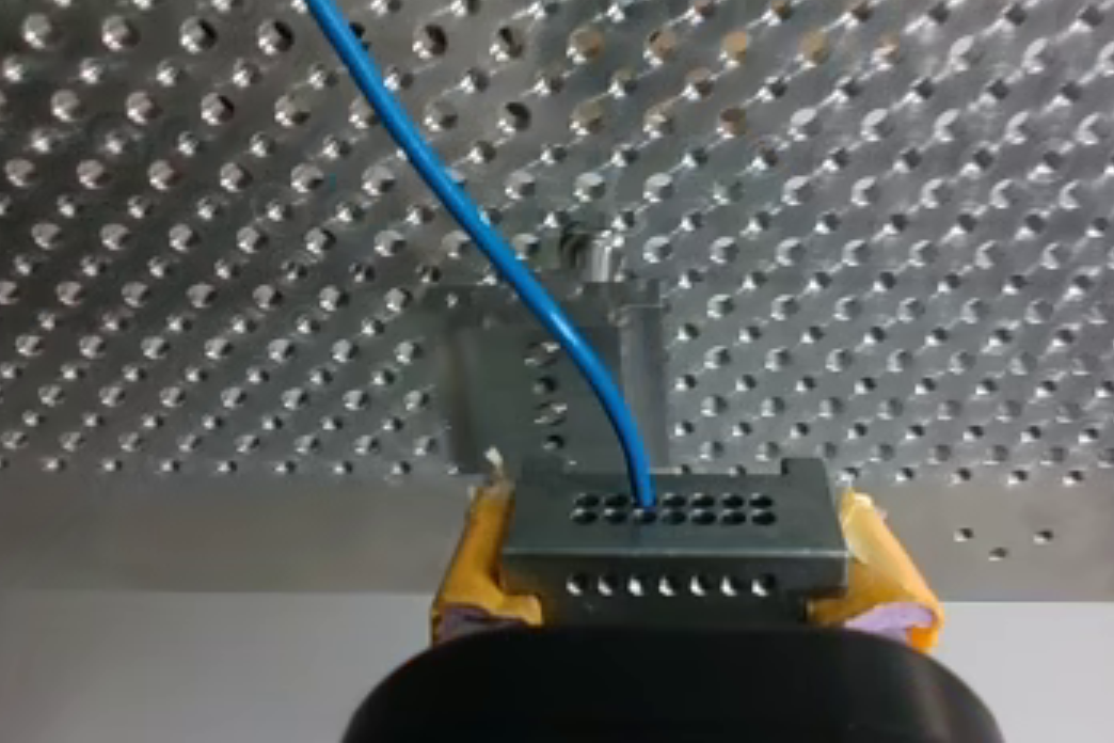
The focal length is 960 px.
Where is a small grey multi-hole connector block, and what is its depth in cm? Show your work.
Position in the image: (718, 558)
Endpoints: (507, 541), (843, 541)
Size in pixels = 843 - 507 = 336 px
Physical size ≈ 4.0 cm
Distance from the camera = focal length · physical size / size in pixels = 960 · 4.0 / 336 = 11.4 cm
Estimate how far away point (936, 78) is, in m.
0.263
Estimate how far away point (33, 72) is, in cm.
26.1
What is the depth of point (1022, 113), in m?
0.270
